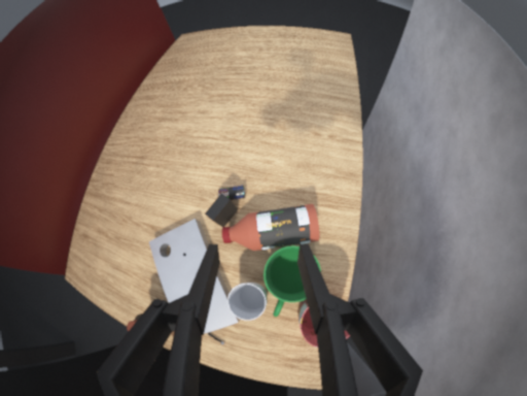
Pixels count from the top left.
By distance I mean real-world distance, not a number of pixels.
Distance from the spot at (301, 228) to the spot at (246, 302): 7 inches
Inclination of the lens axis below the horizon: 71 deg
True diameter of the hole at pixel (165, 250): 1 inch
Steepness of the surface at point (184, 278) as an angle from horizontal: 0 deg
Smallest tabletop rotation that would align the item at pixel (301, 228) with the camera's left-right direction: 7 deg
